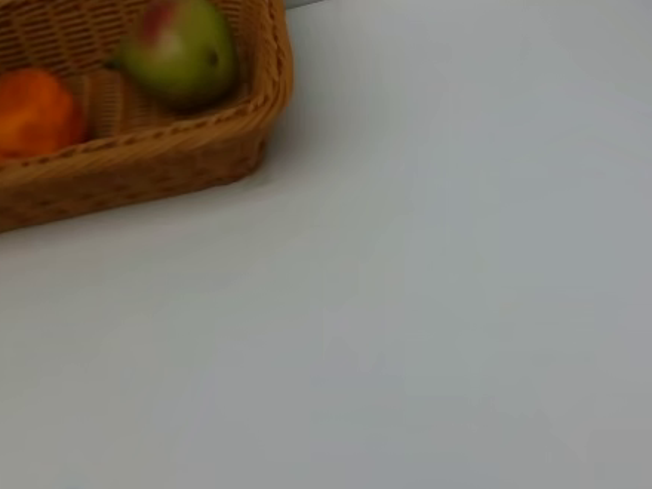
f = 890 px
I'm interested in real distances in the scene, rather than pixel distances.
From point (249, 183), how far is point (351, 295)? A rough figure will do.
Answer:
12 cm
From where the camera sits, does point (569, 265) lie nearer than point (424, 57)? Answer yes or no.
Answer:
yes
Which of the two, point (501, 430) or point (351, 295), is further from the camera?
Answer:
point (351, 295)
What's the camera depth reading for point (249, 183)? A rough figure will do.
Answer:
55 cm
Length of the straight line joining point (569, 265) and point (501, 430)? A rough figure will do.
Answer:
10 cm
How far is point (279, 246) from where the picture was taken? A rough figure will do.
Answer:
51 cm
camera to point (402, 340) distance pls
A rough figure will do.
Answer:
45 cm
